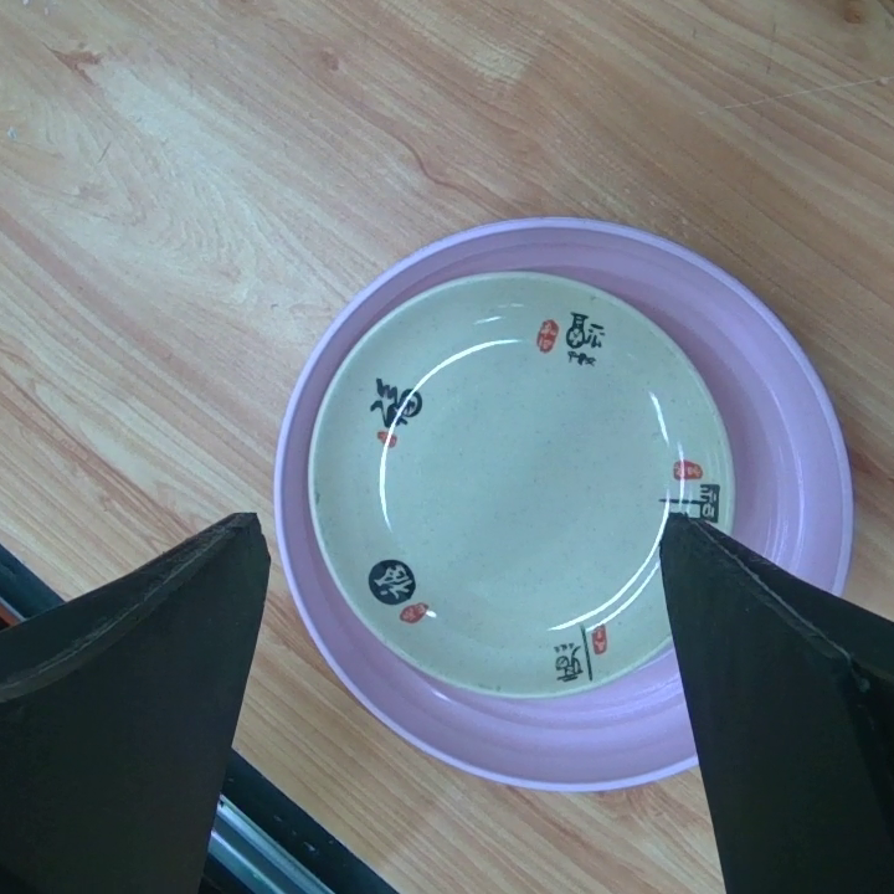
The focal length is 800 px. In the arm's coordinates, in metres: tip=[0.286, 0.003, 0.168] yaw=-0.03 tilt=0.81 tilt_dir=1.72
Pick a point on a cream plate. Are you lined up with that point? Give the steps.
Cream plate: pixel (510, 476)
Going straight down, the gripper lands at: (545, 455)
Offset right in the picture ~ -0.013 m
Offset up in the picture ~ -0.007 m
Picture right, in the arm's axes = (cos(yaw), sin(yaw)) = (cos(-0.03), sin(-0.03)) = (1.000, -0.030)
Picture up, in the arm's axes = (-sin(yaw), cos(yaw)) = (0.030, 1.000)
Move = offset right * picture right + offset up * picture up = -0.013 * (1.000, -0.030) + (-0.007) * (0.030, 1.000) = (-0.013, -0.007) m
Target = tip + move = (0.286, 0.003) + (-0.013, -0.007) = (0.273, -0.004) m
Length of the move = sqrt((-0.013)**2 + (-0.007)**2) = 0.015 m
Lined up (within 0.02 m)? 0.015 < 0.02, so yes
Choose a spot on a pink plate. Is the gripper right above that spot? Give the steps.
Pink plate: pixel (790, 466)
Going straight down, the gripper lands at: (545, 455)
Offset right in the picture ~ 0.082 m
Offset up in the picture ~ -0.002 m
Picture right, in the arm's axes = (cos(yaw), sin(yaw)) = (cos(-0.03), sin(-0.03)) = (1.000, -0.030)
Picture up, in the arm's axes = (-sin(yaw), cos(yaw)) = (0.030, 1.000)
Move = offset right * picture right + offset up * picture up = 0.082 * (1.000, -0.030) + (-0.002) * (0.030, 1.000) = (0.082, -0.004) m
Target = tip + move = (0.286, 0.003) + (0.082, -0.004) = (0.368, -0.001) m
Length of the move = sqrt(0.082**2 + (-0.004)**2) = 0.082 m
Lined up (within 0.02 m)? 0.082 >= 0.02, so no
